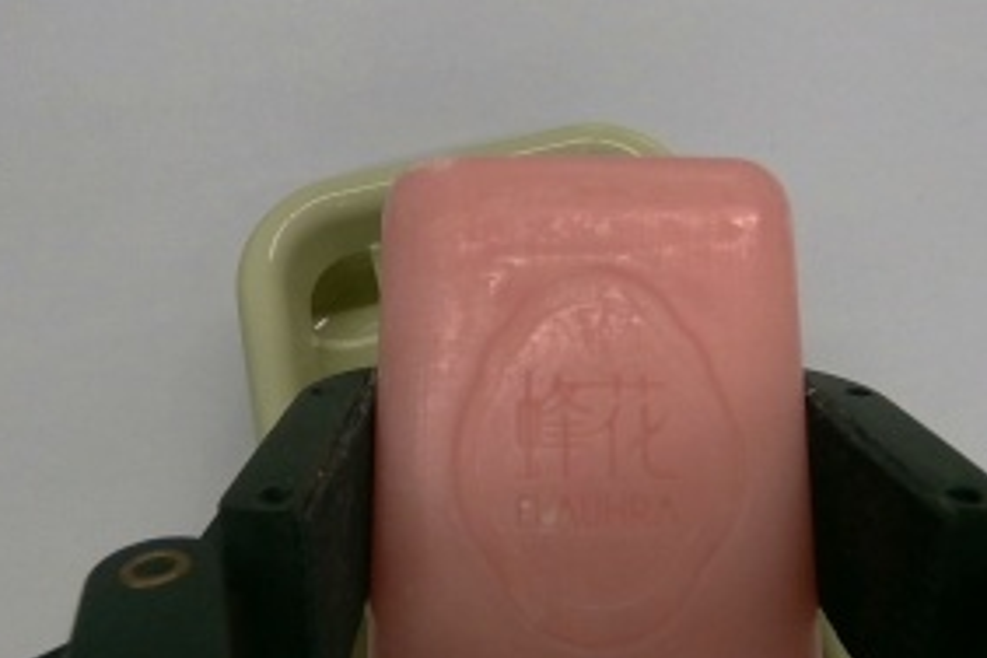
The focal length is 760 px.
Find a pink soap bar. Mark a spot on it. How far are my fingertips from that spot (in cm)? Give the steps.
Where the fingertips would meet: pixel (565, 432), depth ≈ 11.4 cm
Pink soap bar: pixel (596, 642), depth ≈ 8.1 cm
Forward = object depth − fingertip depth = 8.1 − 11.4 = -3.3 cm
Right of the fingertips ≈ 0.1 cm
Down from the fingertips ≈ 2.0 cm
Distance = √(forward² + right² + down²) = √((-3.3)² + 0.1² + 2.0²) = 3.9 cm
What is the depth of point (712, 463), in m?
0.084
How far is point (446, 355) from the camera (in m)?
0.086
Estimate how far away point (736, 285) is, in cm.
8.8
